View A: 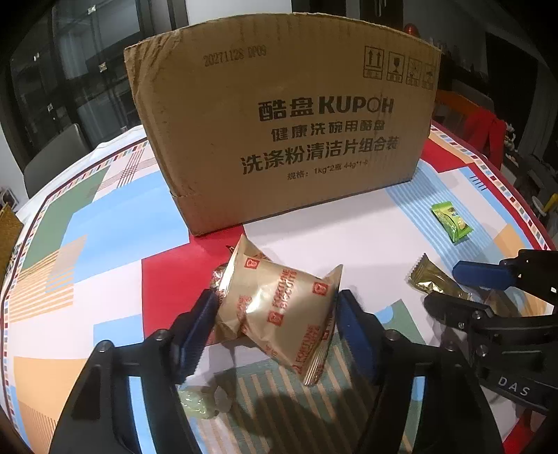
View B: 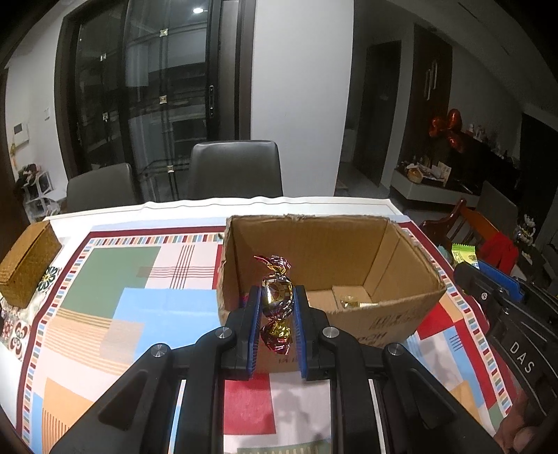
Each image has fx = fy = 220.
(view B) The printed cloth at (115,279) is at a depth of three hundred forty-four millimetres.
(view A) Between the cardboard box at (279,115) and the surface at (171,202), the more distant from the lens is the surface at (171,202).
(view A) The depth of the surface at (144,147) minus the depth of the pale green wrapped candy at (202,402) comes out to two hundred thirty-seven millimetres.
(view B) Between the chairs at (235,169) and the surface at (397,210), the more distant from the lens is the chairs at (235,169).
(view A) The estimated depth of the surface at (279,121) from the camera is one hundred sixteen millimetres.
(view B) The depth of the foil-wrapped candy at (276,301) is one hundred six millimetres.
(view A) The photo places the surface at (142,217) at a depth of one hundred ninety-nine millimetres.
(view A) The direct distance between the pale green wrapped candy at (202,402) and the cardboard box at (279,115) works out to one hundred seventy-three millimetres.
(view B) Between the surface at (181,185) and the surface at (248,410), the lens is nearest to the surface at (248,410).
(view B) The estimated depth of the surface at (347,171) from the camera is three thousand fifty-eight millimetres.
